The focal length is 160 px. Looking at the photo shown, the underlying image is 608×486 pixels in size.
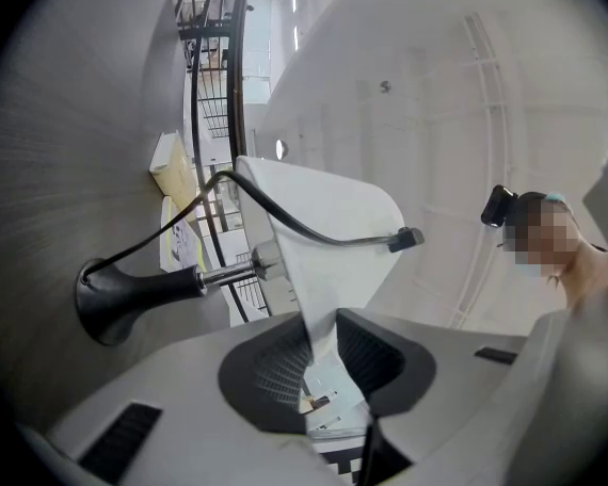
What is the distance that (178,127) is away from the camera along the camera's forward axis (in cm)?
44.1

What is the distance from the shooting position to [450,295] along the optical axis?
1.864 metres

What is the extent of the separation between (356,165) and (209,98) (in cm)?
392.7

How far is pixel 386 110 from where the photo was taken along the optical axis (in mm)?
1771

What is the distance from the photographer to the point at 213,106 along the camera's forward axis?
3.087 metres

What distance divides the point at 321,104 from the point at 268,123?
8.778 ft

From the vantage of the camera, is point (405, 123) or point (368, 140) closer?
point (405, 123)

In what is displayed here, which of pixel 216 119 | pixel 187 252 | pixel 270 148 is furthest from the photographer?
pixel 270 148

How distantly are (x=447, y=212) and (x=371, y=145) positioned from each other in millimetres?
1556

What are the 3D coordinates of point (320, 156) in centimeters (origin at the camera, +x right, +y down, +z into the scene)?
(35.7, -192.2, 324.6)

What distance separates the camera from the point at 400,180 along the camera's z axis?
2.084 metres

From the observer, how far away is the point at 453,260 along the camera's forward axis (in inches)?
68.50

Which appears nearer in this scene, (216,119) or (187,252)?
(187,252)

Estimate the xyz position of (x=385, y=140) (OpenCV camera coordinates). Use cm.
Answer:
(124.4, -156.8, 200.9)

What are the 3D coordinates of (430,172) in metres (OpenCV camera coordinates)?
(1.690, -0.933, 1.681)

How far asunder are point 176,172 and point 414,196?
2.605 m

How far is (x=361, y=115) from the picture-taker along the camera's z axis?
2.131 meters

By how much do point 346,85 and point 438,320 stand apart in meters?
4.410

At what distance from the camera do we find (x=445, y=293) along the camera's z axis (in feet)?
6.370

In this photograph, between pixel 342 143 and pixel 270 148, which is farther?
pixel 270 148

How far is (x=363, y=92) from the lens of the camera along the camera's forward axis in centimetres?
189.5

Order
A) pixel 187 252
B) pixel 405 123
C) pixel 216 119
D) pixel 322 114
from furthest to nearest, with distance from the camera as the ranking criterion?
1. pixel 216 119
2. pixel 322 114
3. pixel 405 123
4. pixel 187 252

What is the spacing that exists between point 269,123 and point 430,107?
4.759 m
